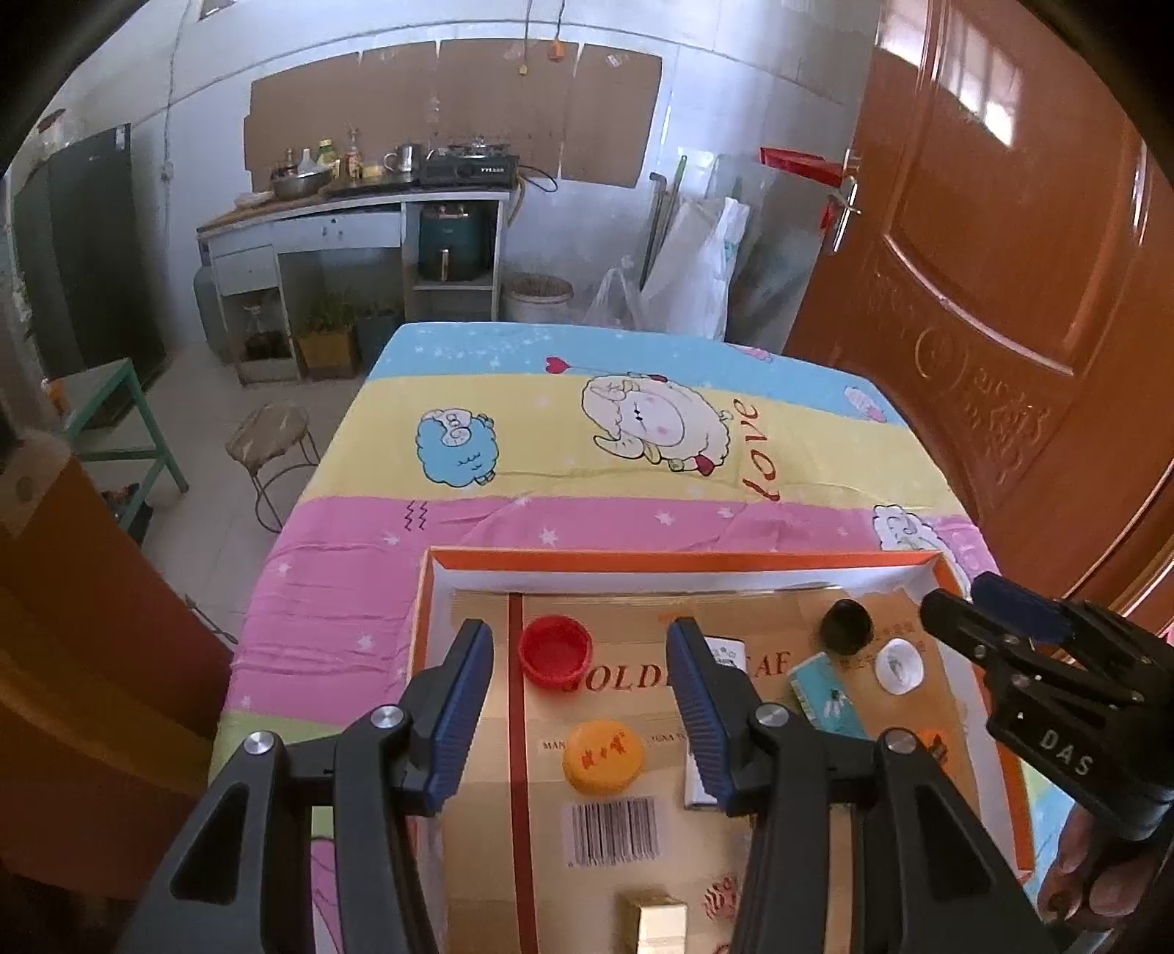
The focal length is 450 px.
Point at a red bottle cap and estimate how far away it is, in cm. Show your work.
Pixel: (552, 647)
Opposite edges: (518, 652), (591, 652)
Span in pixels = 591 − 518 = 73 px
Real span ≈ 3.0 cm
Depth = focal length × real span ÷ span in pixels = 450 × 3.0 ÷ 73 = 18.5 cm
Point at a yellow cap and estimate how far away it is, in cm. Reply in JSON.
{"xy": [601, 753], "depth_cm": 14.6}
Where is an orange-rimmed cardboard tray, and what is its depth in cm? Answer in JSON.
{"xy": [523, 862], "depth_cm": 12.5}
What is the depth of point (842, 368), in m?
0.783
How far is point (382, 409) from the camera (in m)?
0.291
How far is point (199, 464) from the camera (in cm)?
117.1
